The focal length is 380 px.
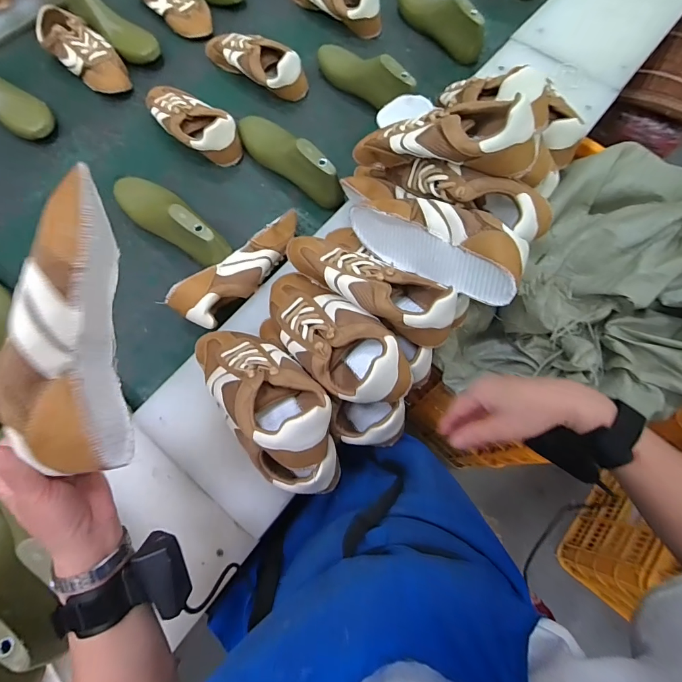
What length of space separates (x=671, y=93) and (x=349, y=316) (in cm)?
112.8

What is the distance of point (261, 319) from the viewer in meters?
0.588

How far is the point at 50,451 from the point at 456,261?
441 millimetres

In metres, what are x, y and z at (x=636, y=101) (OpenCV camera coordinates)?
(0.765, -0.620, 0.997)

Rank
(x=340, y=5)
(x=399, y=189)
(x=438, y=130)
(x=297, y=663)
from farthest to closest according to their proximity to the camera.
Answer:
(x=340, y=5), (x=399, y=189), (x=438, y=130), (x=297, y=663)

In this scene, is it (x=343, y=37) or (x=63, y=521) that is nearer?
(x=63, y=521)

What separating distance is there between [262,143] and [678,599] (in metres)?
0.785

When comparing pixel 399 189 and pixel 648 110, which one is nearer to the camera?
pixel 399 189

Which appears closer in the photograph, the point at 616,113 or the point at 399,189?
the point at 399,189

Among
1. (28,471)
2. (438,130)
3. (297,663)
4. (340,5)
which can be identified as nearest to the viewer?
(297,663)

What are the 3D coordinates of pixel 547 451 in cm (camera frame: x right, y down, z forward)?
(19.7, 10.5, 36.8)

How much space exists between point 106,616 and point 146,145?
788 mm

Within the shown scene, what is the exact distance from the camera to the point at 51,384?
0.270 m

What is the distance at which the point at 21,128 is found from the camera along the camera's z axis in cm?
72.9

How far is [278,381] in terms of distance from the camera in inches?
17.72

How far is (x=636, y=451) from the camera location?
30.7 cm

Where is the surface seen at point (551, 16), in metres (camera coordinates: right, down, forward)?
(0.456, -0.700, 0.831)

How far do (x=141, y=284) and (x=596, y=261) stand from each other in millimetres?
808

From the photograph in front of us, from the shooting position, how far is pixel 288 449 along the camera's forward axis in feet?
1.326

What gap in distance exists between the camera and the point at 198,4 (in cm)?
85.4

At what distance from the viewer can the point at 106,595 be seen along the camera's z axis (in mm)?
320

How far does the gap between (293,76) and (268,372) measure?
631 mm

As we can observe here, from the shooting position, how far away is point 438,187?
0.496 metres
